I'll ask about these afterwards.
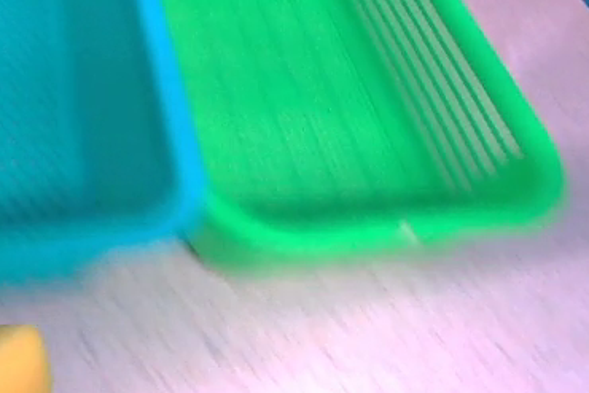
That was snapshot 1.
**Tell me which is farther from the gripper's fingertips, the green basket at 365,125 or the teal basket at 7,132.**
The green basket

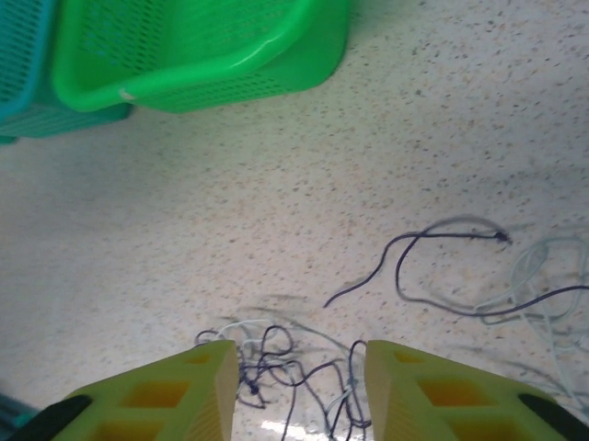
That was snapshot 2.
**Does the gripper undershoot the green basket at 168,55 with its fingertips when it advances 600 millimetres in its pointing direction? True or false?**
False

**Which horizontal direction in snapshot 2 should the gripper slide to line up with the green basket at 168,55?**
Left

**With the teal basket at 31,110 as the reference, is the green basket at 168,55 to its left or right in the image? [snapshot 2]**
Right

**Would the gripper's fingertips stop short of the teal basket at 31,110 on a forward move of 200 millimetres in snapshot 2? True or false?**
True

